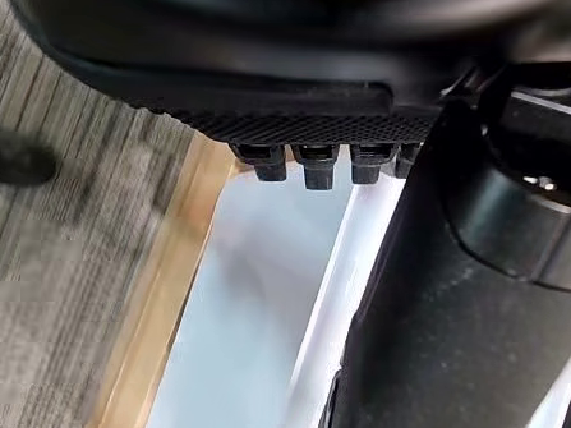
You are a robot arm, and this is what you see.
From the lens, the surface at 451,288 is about 65 millimeters away.
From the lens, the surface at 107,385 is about 634 millimeters away.
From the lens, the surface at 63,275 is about 587 millimeters away.
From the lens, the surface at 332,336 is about 248 millimeters away.
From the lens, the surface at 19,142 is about 533 millimeters away.
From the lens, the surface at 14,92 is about 526 millimeters away.
